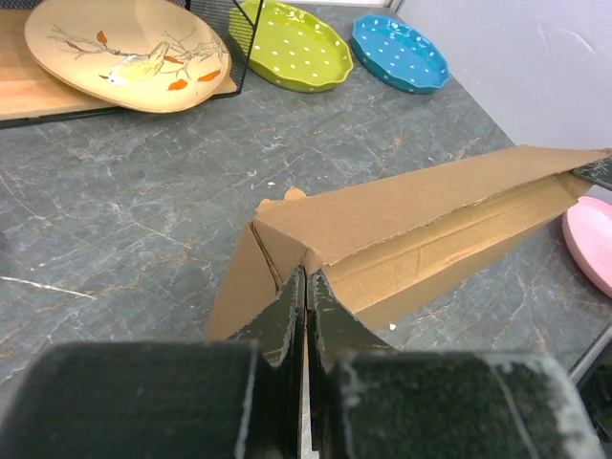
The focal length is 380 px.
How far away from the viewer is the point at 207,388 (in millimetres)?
32

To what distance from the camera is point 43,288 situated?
0.947ft

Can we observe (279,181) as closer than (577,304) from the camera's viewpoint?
Yes

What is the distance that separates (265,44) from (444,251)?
463 mm

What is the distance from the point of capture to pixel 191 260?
1.128 feet

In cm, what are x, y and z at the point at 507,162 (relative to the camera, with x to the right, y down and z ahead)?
(13.5, -4.8, 25.7)

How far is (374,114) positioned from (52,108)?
40.9 cm

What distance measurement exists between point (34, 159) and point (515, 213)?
0.405 metres

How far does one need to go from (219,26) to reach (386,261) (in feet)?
1.609

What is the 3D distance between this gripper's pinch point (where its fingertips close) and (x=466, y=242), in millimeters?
116

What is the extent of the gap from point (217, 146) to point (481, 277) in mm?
358

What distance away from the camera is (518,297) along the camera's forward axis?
0.472 metres

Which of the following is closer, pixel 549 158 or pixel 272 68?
pixel 549 158

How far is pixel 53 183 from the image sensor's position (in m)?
0.335

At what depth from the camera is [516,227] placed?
24.4 centimetres

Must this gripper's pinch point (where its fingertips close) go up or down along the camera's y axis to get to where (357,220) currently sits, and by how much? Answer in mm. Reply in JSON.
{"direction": "up", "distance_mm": 23}

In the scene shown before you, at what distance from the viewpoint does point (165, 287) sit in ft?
1.059

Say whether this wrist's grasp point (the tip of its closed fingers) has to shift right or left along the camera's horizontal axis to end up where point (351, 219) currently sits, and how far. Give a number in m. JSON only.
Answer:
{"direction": "right", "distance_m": 0.020}

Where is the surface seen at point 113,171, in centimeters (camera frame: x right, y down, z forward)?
(-19.3, -5.8, 36.2)

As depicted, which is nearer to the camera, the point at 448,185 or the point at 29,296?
the point at 448,185

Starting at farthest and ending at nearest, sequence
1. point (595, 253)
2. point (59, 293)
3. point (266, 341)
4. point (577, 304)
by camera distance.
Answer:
point (595, 253), point (577, 304), point (59, 293), point (266, 341)

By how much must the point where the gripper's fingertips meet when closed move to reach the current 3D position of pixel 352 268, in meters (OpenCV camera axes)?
(0.021, -0.001, 0.031)

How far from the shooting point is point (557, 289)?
1.664 ft

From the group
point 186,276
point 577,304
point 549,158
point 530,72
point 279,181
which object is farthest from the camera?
point 530,72

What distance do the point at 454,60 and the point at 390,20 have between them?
0.522ft

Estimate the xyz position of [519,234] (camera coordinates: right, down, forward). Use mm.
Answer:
(139, 2, 248)

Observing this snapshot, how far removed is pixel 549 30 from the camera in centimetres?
62.0
